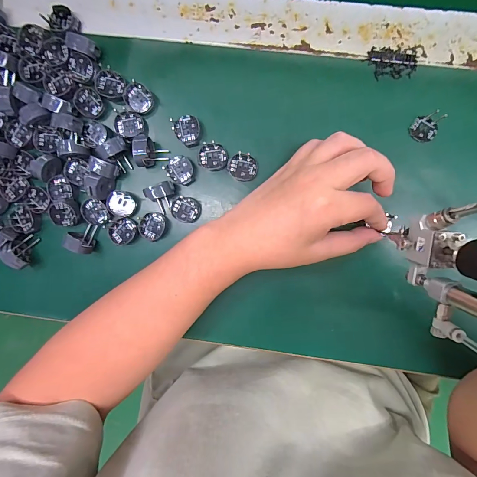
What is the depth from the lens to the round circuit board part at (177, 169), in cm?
29.9
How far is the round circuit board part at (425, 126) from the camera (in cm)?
28.5
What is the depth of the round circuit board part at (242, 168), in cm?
29.7
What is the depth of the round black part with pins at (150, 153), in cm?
29.3
